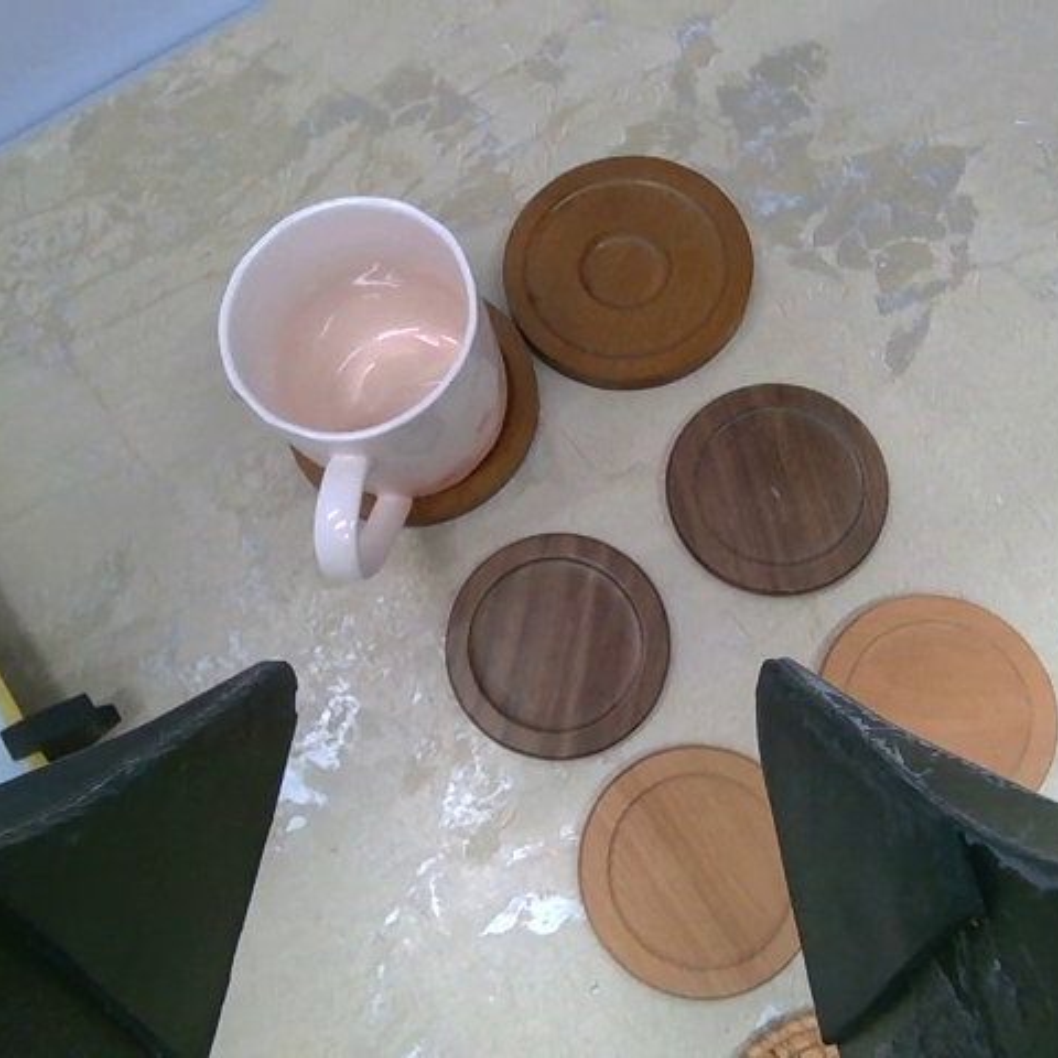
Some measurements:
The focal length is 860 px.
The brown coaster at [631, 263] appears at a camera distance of 37.7 centimeters.
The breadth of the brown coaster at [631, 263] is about 10.9 centimeters.
